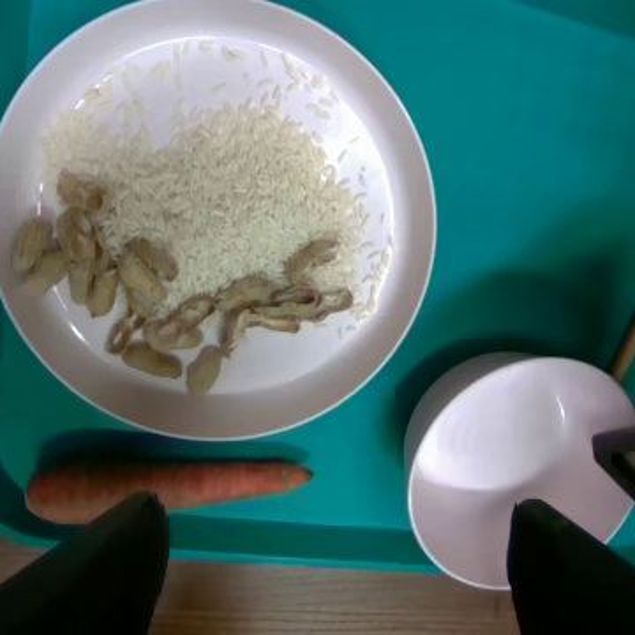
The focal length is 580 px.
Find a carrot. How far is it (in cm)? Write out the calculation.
Location: (74, 491)
Endpoints: (27, 493), (281, 493)
Span in pixels = 281 - 27 = 254 px
Real span ≈ 11.3 cm
Depth = focal length × real span / span in pixels = 580 × 11.3 / 254 = 25.8 cm
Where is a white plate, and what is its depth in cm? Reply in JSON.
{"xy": [290, 373], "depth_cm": 27.7}
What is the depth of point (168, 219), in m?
0.238
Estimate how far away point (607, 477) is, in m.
0.282
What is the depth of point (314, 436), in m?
0.292
